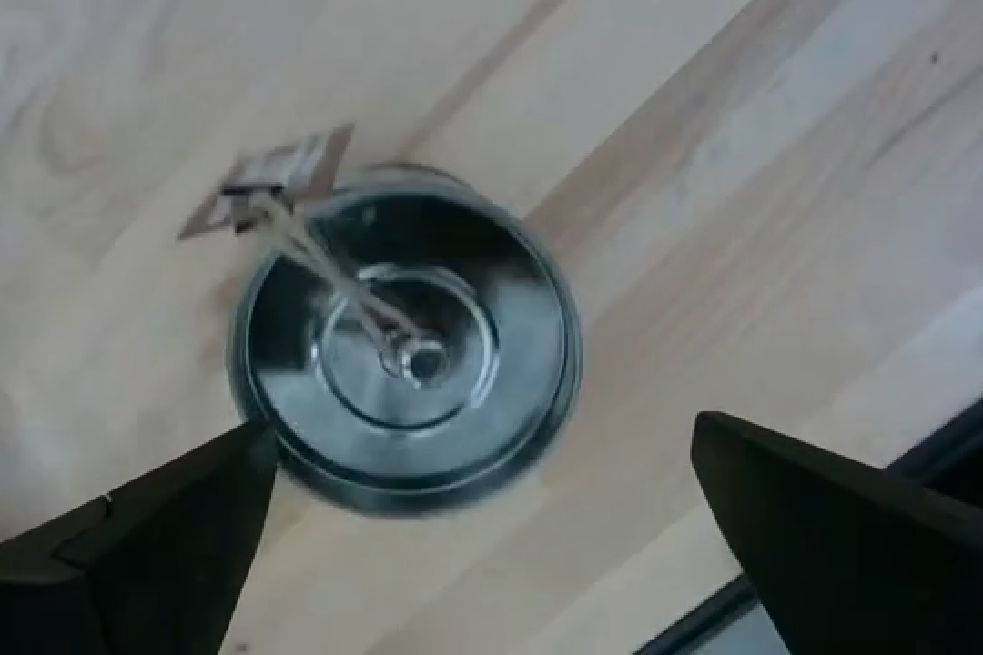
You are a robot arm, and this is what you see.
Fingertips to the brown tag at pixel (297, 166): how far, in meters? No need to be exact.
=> 0.13 meters
